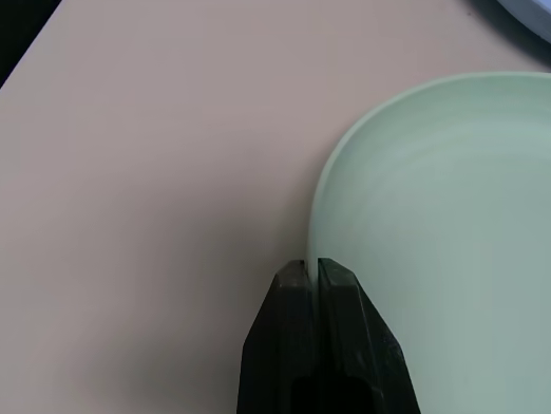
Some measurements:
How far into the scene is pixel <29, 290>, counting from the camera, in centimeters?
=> Maybe 14 cm.
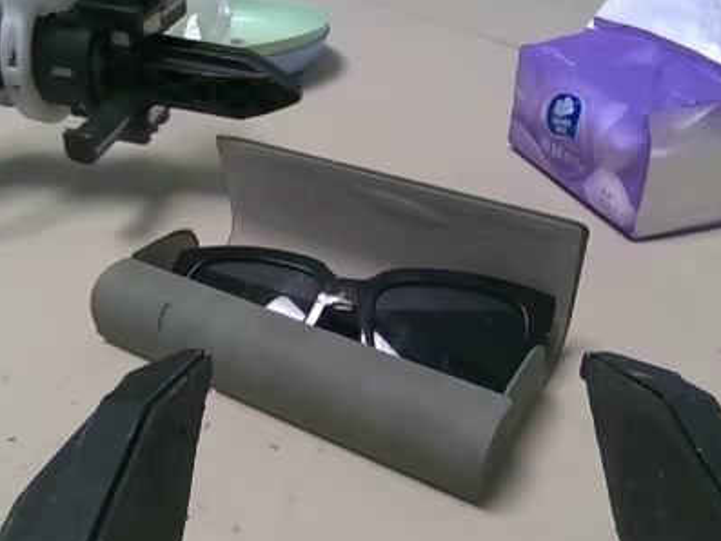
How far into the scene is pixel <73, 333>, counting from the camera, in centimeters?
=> Maybe 26 cm.
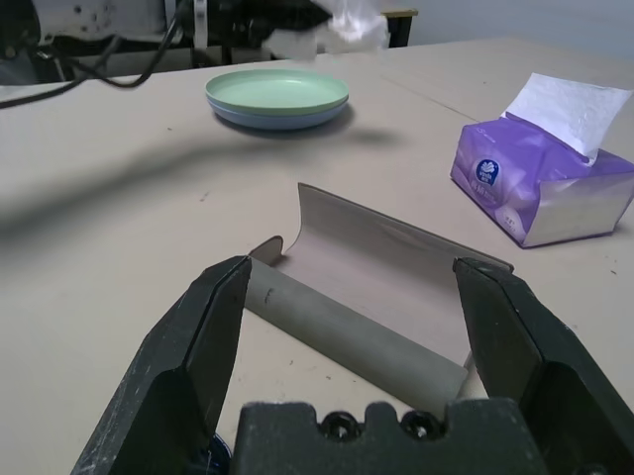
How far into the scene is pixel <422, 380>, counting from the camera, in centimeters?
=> Maybe 20 cm.
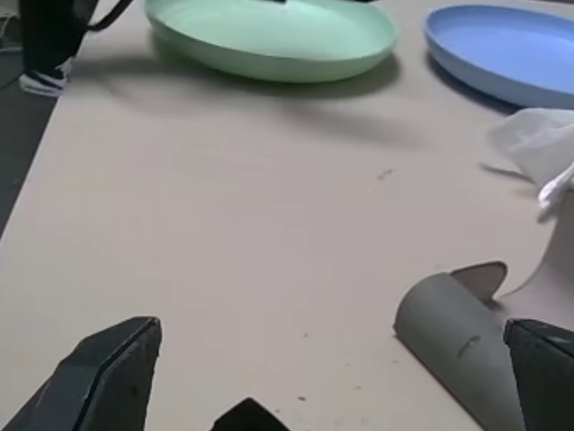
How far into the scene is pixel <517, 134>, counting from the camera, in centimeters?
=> Maybe 39 cm.
